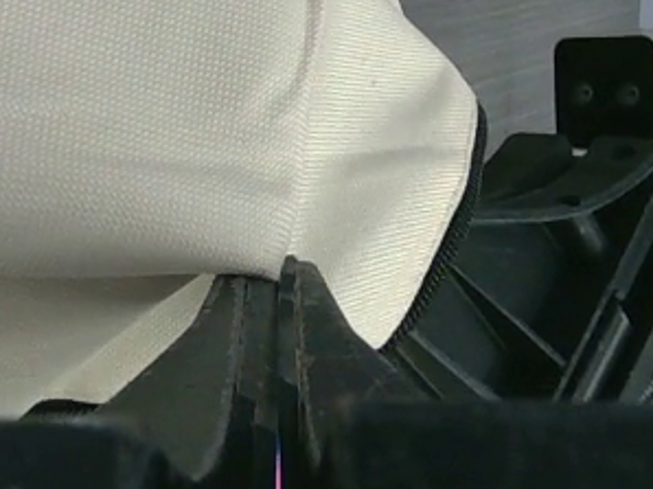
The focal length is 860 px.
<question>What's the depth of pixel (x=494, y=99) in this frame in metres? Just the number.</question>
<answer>0.509</answer>
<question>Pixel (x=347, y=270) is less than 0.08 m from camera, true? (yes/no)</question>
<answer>no</answer>
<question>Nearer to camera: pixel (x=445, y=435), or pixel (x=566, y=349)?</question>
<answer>pixel (x=445, y=435)</answer>
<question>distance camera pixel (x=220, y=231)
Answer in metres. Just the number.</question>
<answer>0.153</answer>
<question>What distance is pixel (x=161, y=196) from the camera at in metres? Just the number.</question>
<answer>0.152</answer>
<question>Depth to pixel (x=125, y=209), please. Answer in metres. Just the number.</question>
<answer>0.151</answer>
